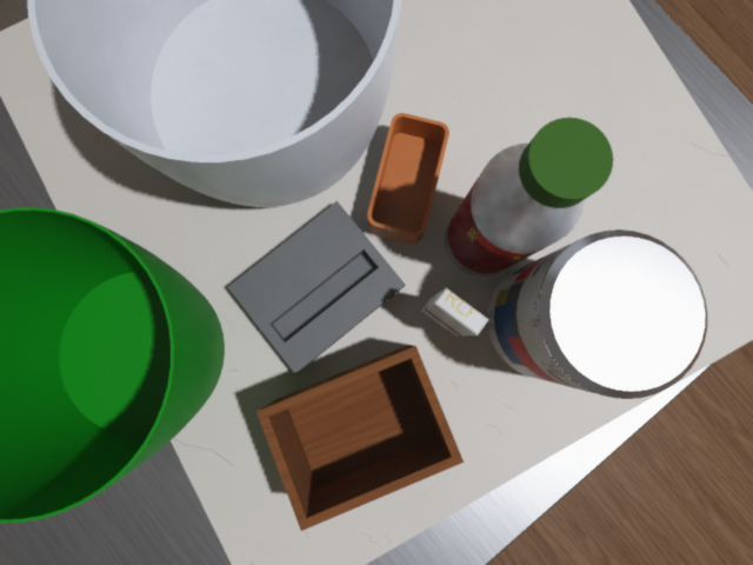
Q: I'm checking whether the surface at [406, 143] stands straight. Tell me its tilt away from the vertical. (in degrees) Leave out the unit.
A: 90
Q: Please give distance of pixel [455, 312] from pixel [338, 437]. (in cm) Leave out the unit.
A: 12
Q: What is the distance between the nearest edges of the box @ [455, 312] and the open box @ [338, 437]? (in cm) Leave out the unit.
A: 2
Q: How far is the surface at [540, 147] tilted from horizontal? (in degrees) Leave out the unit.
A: 0
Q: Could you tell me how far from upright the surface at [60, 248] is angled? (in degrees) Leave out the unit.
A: 6
